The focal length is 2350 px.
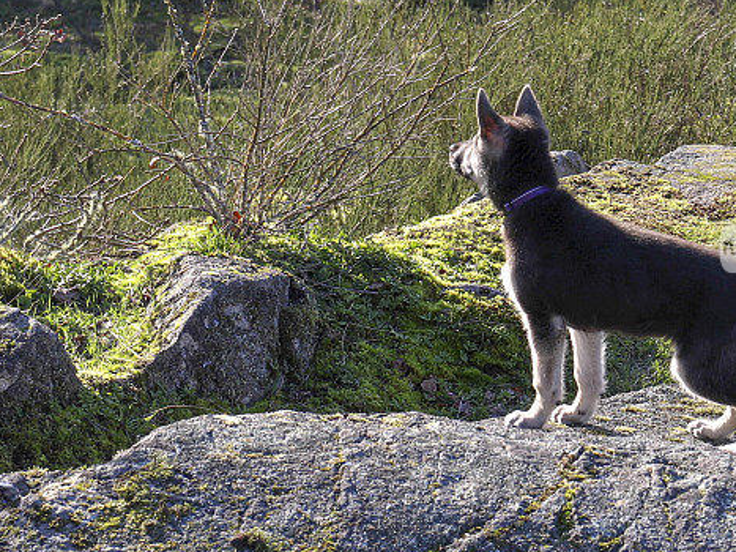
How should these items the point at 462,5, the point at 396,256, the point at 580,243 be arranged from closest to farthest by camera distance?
the point at 580,243 < the point at 396,256 < the point at 462,5

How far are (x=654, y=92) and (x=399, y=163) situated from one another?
3.23m

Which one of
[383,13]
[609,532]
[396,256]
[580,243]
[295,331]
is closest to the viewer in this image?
[609,532]

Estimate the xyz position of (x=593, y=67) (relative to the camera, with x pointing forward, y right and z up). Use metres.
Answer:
(20.26, 1.95, 1.80)

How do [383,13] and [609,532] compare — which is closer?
[609,532]

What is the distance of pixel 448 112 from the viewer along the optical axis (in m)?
19.1

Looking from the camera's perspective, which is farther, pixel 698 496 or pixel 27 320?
pixel 27 320

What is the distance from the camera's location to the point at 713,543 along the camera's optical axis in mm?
6067

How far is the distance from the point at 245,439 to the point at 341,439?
0.94 ft

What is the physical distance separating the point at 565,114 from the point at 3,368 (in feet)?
35.6

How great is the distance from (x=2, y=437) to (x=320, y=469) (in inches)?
95.1

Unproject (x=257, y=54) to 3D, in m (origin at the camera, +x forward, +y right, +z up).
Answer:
(12.17, -0.57, 1.14)

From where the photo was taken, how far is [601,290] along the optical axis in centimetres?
820

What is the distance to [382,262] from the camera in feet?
40.1

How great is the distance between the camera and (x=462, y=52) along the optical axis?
1953 cm

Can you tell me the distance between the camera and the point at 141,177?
18835 millimetres

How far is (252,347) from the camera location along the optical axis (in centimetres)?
990

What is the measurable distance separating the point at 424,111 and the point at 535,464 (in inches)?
292

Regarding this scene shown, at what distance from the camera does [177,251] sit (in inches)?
444

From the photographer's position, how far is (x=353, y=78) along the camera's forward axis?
13.7m

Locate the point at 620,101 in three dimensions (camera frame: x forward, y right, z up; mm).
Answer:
(18699, 2010, 1389)

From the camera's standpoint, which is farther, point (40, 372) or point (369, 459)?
point (40, 372)

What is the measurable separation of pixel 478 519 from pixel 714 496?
66cm
